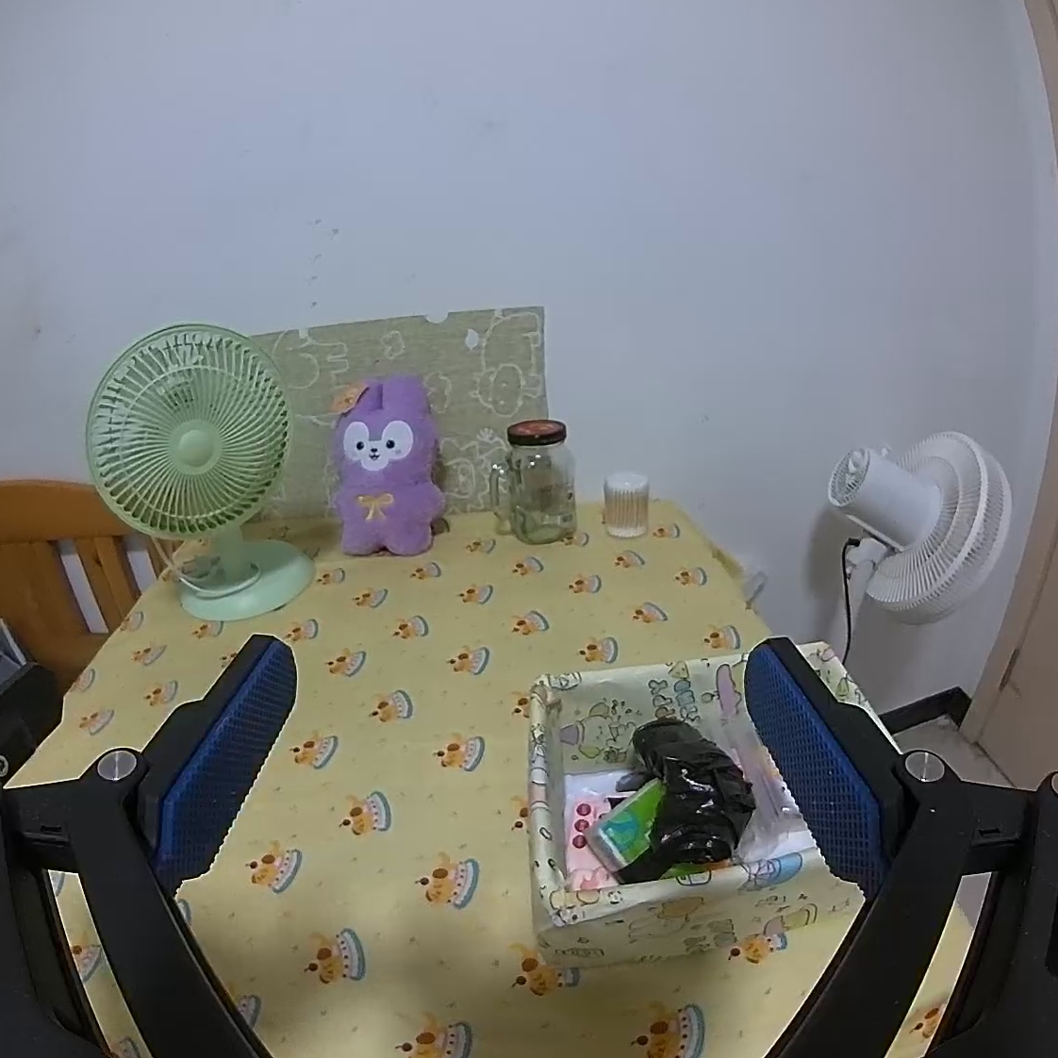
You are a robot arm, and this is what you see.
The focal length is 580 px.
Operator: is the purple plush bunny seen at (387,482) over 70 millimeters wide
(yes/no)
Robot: yes
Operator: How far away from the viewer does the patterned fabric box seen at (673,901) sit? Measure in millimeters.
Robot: About 190 millimeters.
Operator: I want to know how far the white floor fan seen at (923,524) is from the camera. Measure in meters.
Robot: It's 0.659 meters away.
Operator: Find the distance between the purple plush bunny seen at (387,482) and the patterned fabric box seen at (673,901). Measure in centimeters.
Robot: ~57.0 centimeters
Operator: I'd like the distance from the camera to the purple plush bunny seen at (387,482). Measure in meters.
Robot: Maybe 0.686 meters.
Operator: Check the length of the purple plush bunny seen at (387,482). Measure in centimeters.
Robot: Maybe 22.1 centimeters.
